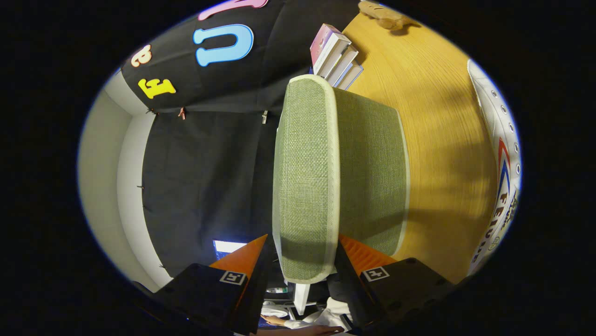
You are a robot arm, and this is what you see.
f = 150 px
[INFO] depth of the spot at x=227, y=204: 37.4 inches
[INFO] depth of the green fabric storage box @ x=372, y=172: 6.7 inches
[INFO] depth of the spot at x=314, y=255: 4.2 inches
